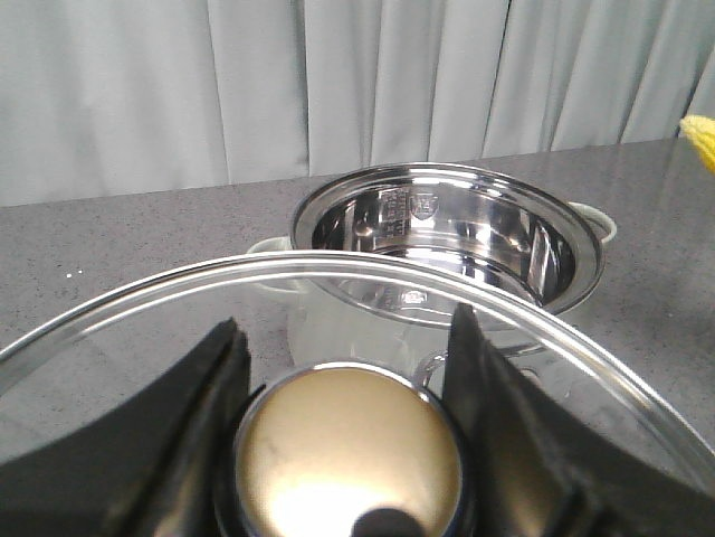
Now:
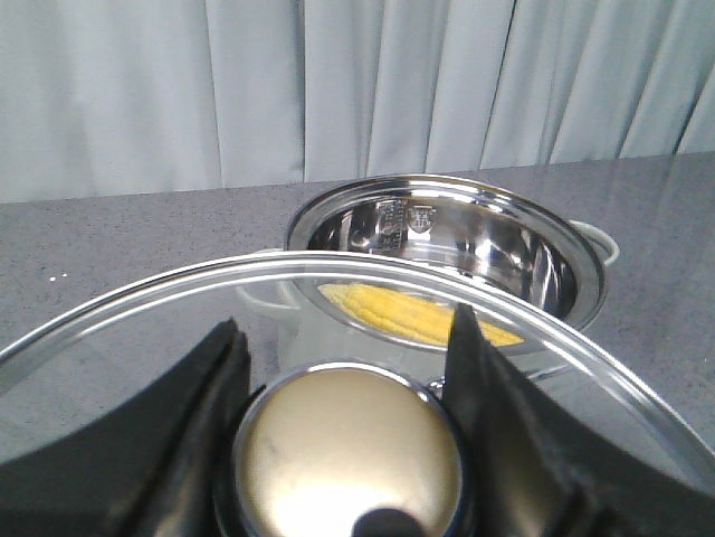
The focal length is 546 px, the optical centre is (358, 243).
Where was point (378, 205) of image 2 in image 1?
[380, 194]
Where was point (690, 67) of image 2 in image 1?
[689, 51]
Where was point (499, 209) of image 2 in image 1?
[499, 193]
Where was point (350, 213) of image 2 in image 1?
[353, 202]
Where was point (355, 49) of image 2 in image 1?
[355, 44]
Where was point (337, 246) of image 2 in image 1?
[342, 236]
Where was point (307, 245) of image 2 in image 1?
[312, 235]
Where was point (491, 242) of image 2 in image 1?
[490, 226]
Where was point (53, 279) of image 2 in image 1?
[69, 275]
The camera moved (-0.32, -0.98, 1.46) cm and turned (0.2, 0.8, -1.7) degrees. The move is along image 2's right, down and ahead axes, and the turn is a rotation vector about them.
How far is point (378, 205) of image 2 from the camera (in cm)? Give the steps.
In image 1: (380, 194)
Lens distortion: small
Corrected for the turn = (380, 194) rotated by (-0.2, -0.8, 1.7) degrees = (374, 197)
Shift in y = 197 − 205 = -8 px, too small to triangulate
Estimated depth ≈ 49.5 cm
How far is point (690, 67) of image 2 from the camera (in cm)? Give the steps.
In image 1: (689, 51)
Lens distortion: small
Corrected for the turn = (689, 51) rotated by (-0.2, -0.8, 1.7) degrees = (684, 64)
Shift in x = 684 − 690 = -6 px, too small to triangulate
Estimated depth ≈ 87.9 cm
